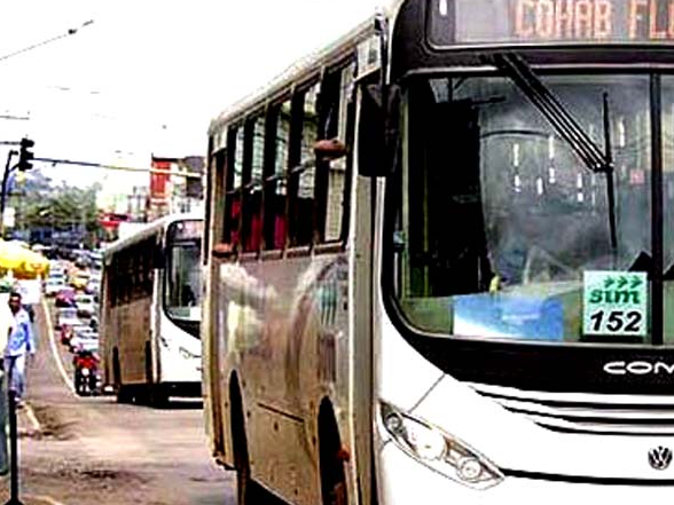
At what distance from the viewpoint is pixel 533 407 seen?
9.20 metres

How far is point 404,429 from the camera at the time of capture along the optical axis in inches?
368

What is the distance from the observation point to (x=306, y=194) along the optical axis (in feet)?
40.0

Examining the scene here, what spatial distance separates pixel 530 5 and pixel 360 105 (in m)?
0.95

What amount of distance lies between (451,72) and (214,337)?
7.43m

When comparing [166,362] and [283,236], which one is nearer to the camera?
[283,236]

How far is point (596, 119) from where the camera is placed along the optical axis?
9.43 metres

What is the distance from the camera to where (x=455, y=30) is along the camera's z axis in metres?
9.56

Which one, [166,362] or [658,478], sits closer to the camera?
[658,478]

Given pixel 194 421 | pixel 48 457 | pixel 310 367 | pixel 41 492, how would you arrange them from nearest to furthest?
pixel 310 367
pixel 41 492
pixel 48 457
pixel 194 421

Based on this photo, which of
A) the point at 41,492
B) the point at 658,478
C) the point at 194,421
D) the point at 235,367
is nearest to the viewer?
the point at 658,478

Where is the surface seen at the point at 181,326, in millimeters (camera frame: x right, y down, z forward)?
(-2718, 1304, 35621)

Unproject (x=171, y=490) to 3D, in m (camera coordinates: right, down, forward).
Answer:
(-1.61, 2.32, 19.77)

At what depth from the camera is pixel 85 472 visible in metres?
21.6

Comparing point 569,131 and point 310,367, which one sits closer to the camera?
point 569,131

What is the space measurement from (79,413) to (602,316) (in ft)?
88.8

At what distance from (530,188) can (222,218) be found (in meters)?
6.95

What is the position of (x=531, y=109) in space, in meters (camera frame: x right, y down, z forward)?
(0.91, -0.67, 9.46)

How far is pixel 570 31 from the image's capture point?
375 inches

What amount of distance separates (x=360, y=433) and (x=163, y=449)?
16213 mm

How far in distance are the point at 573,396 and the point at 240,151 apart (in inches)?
259

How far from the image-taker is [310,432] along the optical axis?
11.7m

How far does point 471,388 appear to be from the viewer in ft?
30.3
